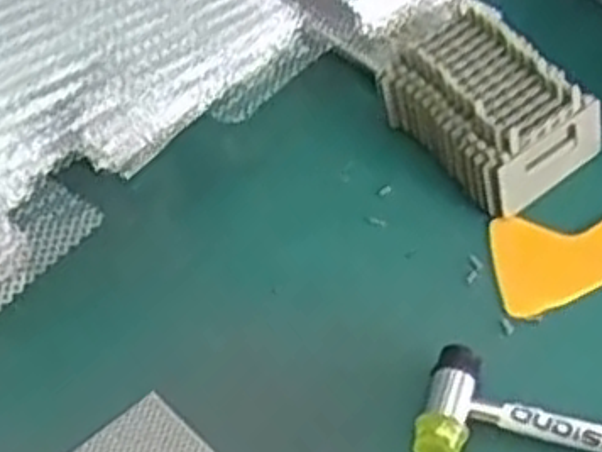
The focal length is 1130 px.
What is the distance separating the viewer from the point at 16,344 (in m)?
0.65

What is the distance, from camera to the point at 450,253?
0.65 meters

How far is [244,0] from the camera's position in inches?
23.48

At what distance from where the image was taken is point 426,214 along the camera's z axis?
67.1 centimetres

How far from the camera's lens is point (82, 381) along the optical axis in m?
0.64

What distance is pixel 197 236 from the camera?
0.68 m

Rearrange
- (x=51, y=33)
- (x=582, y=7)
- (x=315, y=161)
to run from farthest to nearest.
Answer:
(x=582, y=7), (x=315, y=161), (x=51, y=33)

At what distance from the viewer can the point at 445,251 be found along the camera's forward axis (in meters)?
0.65

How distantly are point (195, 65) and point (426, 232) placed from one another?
17.7 centimetres

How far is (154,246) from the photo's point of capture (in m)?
0.68

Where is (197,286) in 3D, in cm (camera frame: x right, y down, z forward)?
(-6.0, 3.5, 66.4)

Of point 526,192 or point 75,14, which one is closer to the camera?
point 75,14

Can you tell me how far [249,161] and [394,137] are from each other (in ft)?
0.30

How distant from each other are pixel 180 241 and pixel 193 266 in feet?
0.07

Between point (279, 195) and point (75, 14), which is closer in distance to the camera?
point (75, 14)

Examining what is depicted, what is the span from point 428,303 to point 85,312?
0.20m

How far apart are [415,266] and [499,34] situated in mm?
160

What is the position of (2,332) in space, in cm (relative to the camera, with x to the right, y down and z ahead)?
(-16.8, 6.1, 65.9)

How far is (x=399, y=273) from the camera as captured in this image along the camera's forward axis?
0.65m

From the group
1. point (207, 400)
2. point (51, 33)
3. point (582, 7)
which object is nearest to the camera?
point (51, 33)

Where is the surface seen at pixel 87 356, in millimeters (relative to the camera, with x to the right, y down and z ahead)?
(-119, 73, 648)

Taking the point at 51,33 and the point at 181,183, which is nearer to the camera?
the point at 51,33
